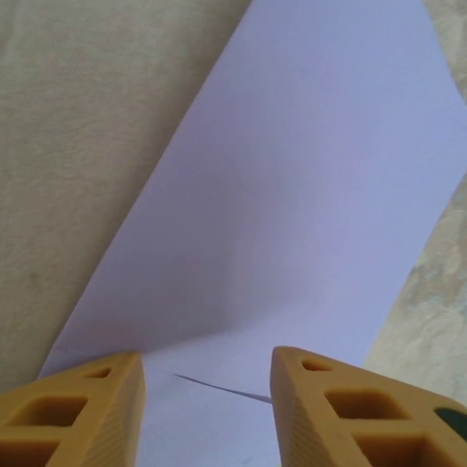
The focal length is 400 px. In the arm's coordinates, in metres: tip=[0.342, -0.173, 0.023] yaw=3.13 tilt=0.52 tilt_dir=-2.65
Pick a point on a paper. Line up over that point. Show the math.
Paper: at (281, 221)
Going straight down, the gripper lands at: (189, 350)
Offset right in the picture ~ 0.025 m
Offset up in the picture ~ 0.031 m
Picture right, in the arm's axes = (cos(yaw), sin(yaw)) = (cos(3.13), sin(3.13)) = (-1.000, 0.012)
Picture up, in the arm's axes = (-sin(yaw), cos(yaw)) = (-0.012, -1.000)
Move = offset right * picture right + offset up * picture up = 0.025 * (-1.000, 0.012) + 0.031 * (-0.012, -1.000) = (-0.025, -0.031) m
Target = tip + move = (0.342, -0.173) + (-0.025, -0.031) = (0.317, -0.204) m
Length of the move = sqrt((-0.025)**2 + (-0.031)**2) = 0.040 m
Lined up before moving (within 0.02 m)? 0.040 >= 0.02, so no
